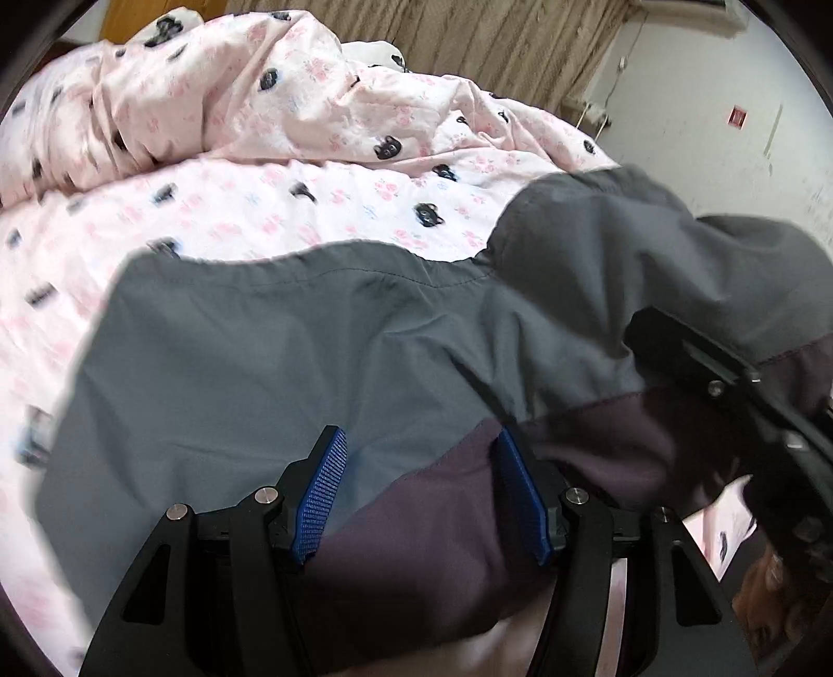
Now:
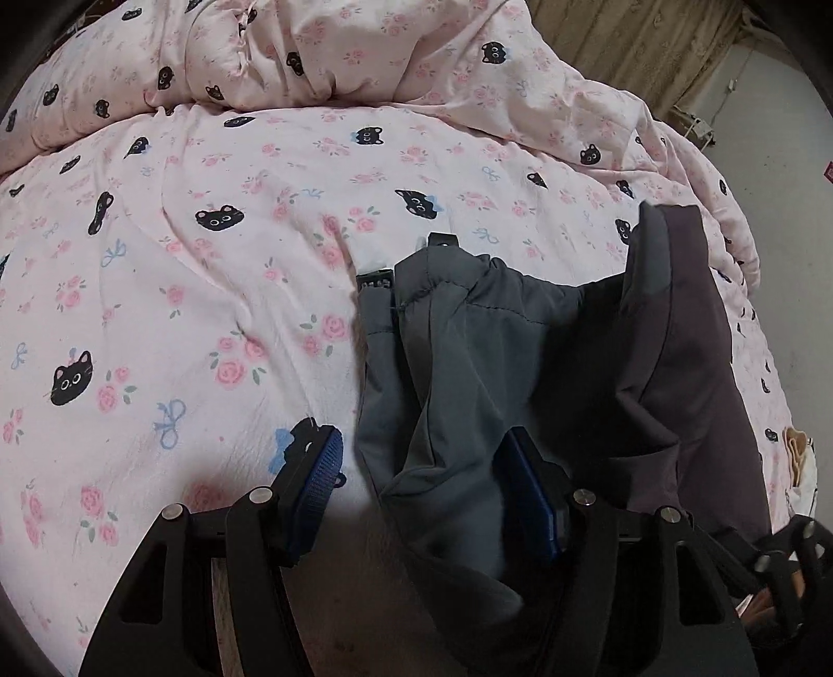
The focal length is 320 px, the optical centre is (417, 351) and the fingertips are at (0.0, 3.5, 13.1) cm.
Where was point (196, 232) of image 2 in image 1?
[22, 307]
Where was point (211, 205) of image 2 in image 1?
[38, 283]
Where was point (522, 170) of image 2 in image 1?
[292, 185]
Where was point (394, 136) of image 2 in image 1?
[182, 188]
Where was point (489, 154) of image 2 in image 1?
[264, 180]
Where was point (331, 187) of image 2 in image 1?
[111, 252]
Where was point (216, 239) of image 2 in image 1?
[30, 310]
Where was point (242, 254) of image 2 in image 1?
[39, 321]
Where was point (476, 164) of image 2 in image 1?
[242, 194]
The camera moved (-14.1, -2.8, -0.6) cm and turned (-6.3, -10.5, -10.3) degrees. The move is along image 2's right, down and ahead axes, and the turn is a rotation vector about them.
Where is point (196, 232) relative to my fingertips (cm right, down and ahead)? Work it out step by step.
In image 1: (22, 307)
Lens distortion: too large to triangulate
Estimated depth ≈ 14.1 cm
Right of the camera ≈ -12.6 cm
Down from the camera ≈ -6.8 cm
Offset = (right, down, depth) - fingertips = (-12.6, -6.8, 14.1) - (0.0, 3.5, 13.1) = (-12.6, -10.3, 1.0) cm
If I closed now, would that point be between the fingertips? no
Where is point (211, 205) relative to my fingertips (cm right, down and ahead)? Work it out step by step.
In image 1: (38, 283)
Lens distortion: too large to triangulate
Estimated depth ≈ 15.9 cm
Right of the camera ≈ -13.4 cm
Down from the camera ≈ -9.5 cm
Offset = (right, down, depth) - fingertips = (-13.4, -9.5, 15.9) - (0.0, 3.5, 13.1) = (-13.4, -13.0, 2.8) cm
If I closed now, would that point be between the fingertips? no
